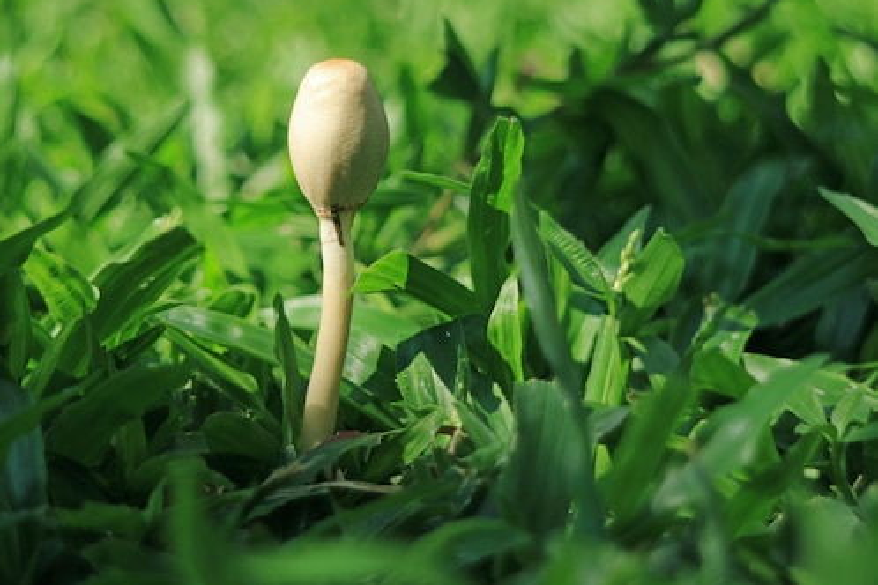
Estimate the true distance between the broad grass leaf near (542, 295) and the sunlit grass blade near (492, 208).
4.0 inches
How much is the width of the sunlit grass blade near (492, 208)?
0.4 inches
width of the mushroom stem?
0.2 inches
